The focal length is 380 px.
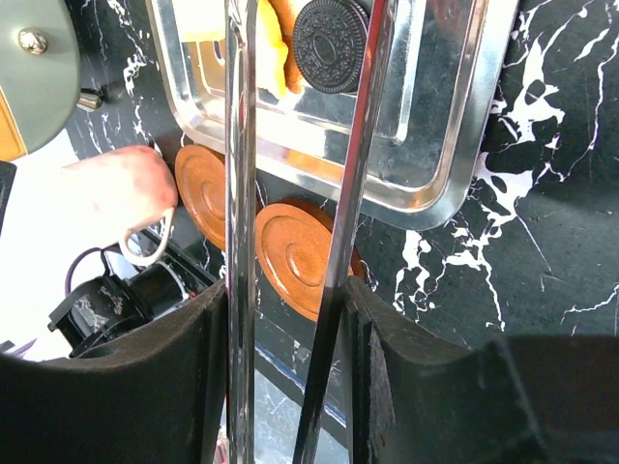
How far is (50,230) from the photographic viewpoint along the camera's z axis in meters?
0.67

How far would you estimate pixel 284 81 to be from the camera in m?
0.23

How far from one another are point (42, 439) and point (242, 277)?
0.07m

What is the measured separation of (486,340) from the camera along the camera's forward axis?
0.741 feet

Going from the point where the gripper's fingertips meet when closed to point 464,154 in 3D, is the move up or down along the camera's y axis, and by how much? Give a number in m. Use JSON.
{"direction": "up", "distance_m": 0.054}

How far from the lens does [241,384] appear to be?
0.11 m

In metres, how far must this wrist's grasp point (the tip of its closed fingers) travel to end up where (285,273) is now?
0.18

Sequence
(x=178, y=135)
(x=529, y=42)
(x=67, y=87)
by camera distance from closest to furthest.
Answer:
1. (x=529, y=42)
2. (x=178, y=135)
3. (x=67, y=87)

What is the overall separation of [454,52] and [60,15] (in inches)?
14.41

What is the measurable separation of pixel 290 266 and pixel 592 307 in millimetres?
205

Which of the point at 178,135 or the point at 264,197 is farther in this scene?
the point at 178,135

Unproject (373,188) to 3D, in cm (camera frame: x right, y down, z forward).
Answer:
(3.7, -2.8, 22.4)

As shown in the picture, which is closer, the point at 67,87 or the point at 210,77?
the point at 210,77

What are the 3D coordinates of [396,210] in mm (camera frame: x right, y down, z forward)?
(48, -14, 214)

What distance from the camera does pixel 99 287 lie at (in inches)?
17.25

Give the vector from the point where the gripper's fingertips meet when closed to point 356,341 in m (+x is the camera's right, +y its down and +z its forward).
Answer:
(0.020, 0.011, -0.050)

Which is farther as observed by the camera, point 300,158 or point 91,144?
point 91,144

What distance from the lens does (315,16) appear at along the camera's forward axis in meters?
0.19

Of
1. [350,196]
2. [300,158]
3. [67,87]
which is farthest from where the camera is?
[67,87]

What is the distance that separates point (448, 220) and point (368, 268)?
7.5cm

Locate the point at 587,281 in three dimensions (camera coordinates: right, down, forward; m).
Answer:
(0.127, 0.021, 0.172)

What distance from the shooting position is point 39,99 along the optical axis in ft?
1.21

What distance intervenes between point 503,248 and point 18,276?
779 mm

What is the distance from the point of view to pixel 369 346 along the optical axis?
8.3 centimetres

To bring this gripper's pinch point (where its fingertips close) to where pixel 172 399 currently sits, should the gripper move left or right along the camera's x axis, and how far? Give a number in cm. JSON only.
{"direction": "left", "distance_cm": 1.7}

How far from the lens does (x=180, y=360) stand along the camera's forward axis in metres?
0.07

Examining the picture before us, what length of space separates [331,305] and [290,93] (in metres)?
0.17
